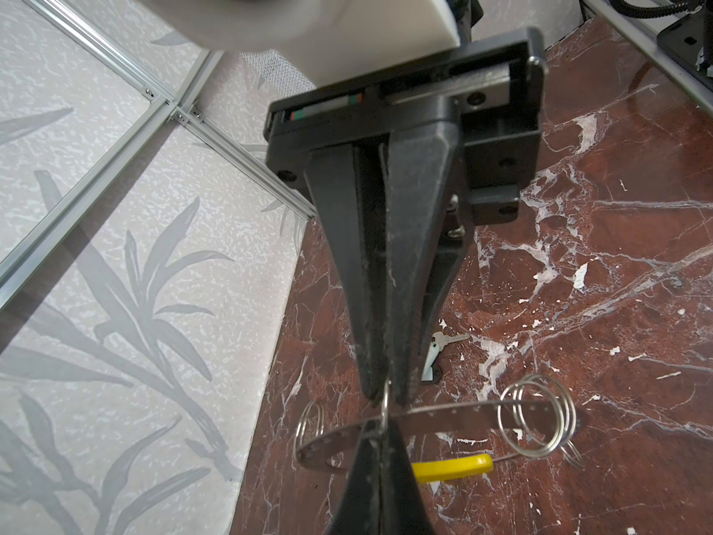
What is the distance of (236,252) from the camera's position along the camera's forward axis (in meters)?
0.715

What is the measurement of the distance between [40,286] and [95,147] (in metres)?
0.252

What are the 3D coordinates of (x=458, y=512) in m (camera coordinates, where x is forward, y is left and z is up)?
(0.269, -0.095, -0.211)

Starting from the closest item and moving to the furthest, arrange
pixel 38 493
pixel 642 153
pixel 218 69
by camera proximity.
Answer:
pixel 642 153, pixel 38 493, pixel 218 69

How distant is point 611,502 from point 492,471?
8.8 cm

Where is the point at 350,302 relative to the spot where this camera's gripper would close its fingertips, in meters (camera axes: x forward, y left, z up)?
(0.004, 0.010, 0.040)

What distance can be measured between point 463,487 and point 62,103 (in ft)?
2.681

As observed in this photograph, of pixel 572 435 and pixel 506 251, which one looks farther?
pixel 506 251

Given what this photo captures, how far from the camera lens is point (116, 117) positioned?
2.049 ft

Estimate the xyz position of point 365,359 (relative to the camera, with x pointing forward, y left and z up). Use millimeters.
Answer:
(95, -3, -27)

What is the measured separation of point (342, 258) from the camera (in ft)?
0.327

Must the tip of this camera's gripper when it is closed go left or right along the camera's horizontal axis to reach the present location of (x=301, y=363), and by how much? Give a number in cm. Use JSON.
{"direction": "left", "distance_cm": 10.6}

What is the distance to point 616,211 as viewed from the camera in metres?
0.285

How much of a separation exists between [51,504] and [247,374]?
0.928 ft

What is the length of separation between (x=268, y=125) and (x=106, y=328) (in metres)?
0.534

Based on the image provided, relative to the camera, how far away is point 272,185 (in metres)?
0.831

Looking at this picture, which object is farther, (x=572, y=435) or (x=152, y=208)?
(x=152, y=208)

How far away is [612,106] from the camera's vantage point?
0.342 meters

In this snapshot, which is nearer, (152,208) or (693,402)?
(693,402)

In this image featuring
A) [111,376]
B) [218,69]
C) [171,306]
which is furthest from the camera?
[218,69]

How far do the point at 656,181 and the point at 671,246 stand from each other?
0.072 m

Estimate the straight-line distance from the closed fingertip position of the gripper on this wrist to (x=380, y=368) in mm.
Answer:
20

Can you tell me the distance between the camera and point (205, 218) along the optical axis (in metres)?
0.689

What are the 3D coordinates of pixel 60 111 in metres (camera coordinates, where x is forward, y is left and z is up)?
(0.561, 0.504, 0.250)

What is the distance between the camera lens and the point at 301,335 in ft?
1.961

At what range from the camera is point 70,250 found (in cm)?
50.7

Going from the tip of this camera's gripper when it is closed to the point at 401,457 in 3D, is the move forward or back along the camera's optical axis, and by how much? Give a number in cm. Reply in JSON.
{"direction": "back", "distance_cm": 1.8}
